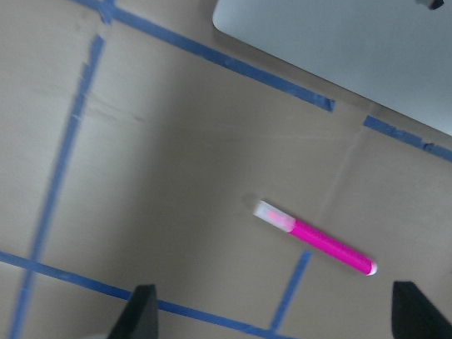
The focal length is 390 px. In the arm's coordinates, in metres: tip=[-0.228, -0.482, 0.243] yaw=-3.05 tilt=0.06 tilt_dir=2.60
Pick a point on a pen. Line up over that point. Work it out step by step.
Pen: at (315, 237)
Where the gripper would land: (243, 181)
Gap right in the picture ≈ 0.070 m
Gap up in the picture ≈ -0.059 m
Picture right, in the arm's axes = (cos(yaw), sin(yaw)) = (cos(-3.05), sin(-3.05)) = (-0.996, -0.091)
Picture up, in the arm's axes = (-sin(yaw), cos(yaw)) = (0.091, -0.996)
Move = gap right × picture right + gap up × picture up = 0.070 × (-0.996, -0.091) + (-0.059) × (0.091, -0.996) = (-0.075, 0.052) m
Goal = tip + move = (-0.228, -0.482) + (-0.075, 0.052) = (-0.303, -0.430) m
Distance to move = √((-0.075)² + 0.052²) = 0.091 m
Lined up to begin with (within 0.02 m)? 0.091 ≥ 0.02, so no
